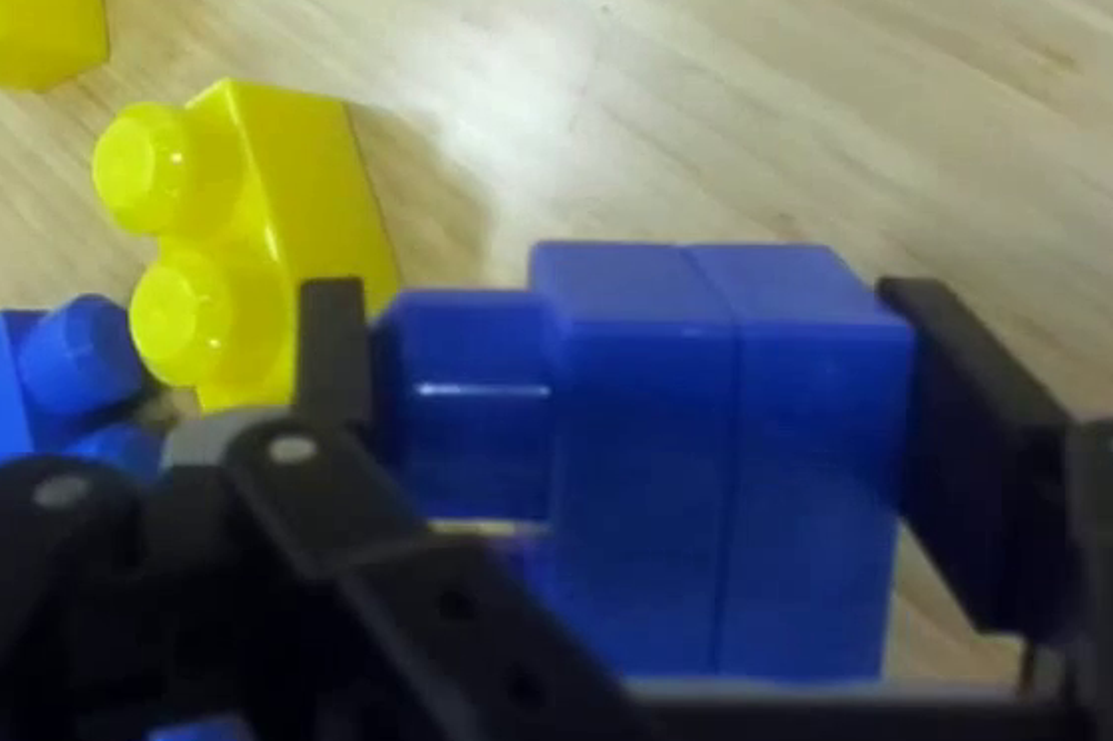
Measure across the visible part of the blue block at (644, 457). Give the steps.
Real size ≈ 1.8 cm
Opposite edges: (556, 460), (733, 456)
Apparent size = √((733 − 556)² + (460 − 456)²) = 177 px
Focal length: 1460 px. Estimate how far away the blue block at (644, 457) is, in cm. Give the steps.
Depth = focal length × real size / apparent size = 1460 × 1.8 / 177 = 14.8 cm
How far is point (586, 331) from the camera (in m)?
0.146
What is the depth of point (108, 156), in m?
0.296
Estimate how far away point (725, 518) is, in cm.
15.1
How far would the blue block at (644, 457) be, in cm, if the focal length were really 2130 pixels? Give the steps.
Depth = focal length × real size / apparent size = 2130 × 1.8 / 177 = 21.7 cm
